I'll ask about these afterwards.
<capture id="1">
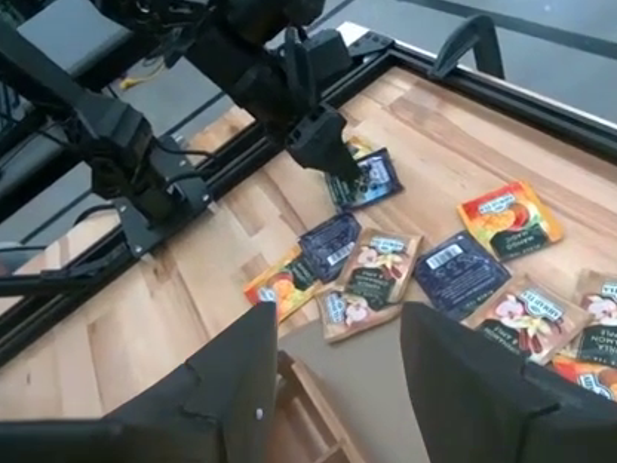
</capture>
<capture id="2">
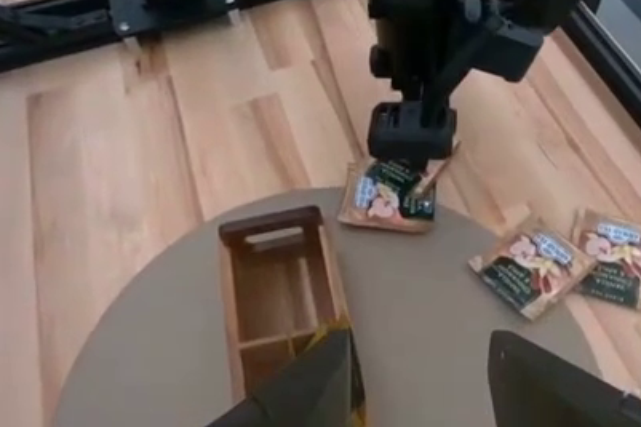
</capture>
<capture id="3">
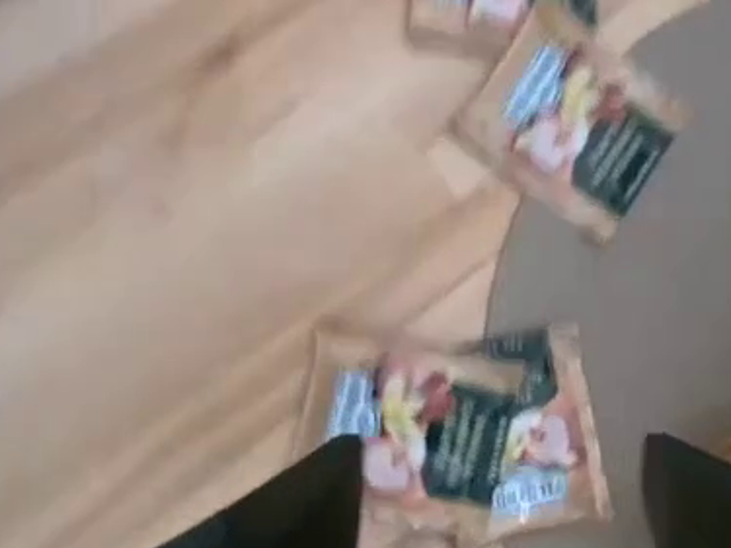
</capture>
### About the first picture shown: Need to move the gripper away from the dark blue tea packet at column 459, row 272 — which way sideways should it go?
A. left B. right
A. left

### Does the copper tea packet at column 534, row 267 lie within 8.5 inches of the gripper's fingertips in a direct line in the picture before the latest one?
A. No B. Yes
A. No

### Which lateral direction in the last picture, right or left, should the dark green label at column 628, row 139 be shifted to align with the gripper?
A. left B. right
A. left

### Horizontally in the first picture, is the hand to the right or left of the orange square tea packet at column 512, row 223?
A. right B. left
B. left

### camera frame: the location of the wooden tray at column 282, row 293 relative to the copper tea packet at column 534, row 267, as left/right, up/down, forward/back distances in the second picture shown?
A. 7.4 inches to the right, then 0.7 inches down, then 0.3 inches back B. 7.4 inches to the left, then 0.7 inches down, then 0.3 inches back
B. 7.4 inches to the left, then 0.7 inches down, then 0.3 inches back

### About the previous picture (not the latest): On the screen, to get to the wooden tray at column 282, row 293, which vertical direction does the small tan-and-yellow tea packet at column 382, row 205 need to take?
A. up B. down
B. down

